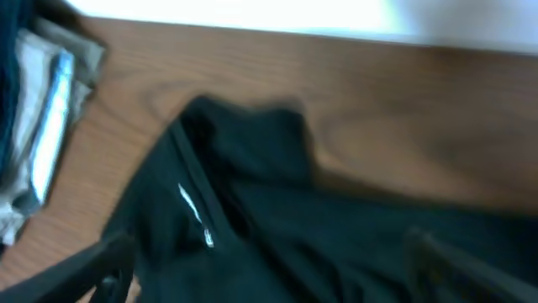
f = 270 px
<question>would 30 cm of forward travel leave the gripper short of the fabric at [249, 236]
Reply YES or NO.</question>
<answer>NO</answer>
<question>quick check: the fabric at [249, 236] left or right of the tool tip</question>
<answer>left</answer>
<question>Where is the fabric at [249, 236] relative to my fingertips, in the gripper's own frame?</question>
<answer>left 1.7 cm, down 10.9 cm, forward 12.7 cm</answer>
